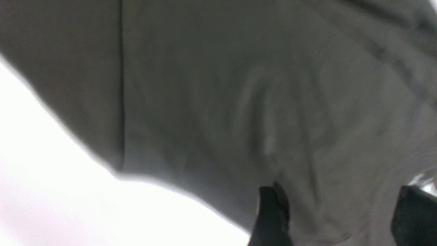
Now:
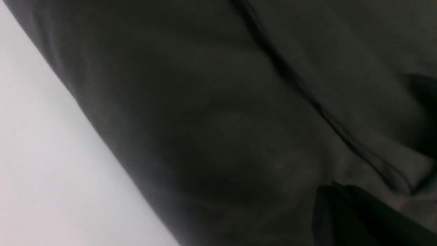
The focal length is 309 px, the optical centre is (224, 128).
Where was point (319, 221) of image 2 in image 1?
on the gripper
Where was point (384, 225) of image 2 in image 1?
on the gripper
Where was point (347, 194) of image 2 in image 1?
on the gripper
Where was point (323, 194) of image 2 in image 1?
on the gripper
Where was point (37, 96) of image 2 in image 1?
out of view
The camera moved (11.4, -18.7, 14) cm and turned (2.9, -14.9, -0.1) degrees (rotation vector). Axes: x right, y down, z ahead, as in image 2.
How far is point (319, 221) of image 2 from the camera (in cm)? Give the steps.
Match in image 1: it moves with the camera, so can't triangulate
Depth: about 9.8 cm
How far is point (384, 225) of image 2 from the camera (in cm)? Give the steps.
Match in image 1: it moves with the camera, so can't triangulate
Depth: about 8.4 cm
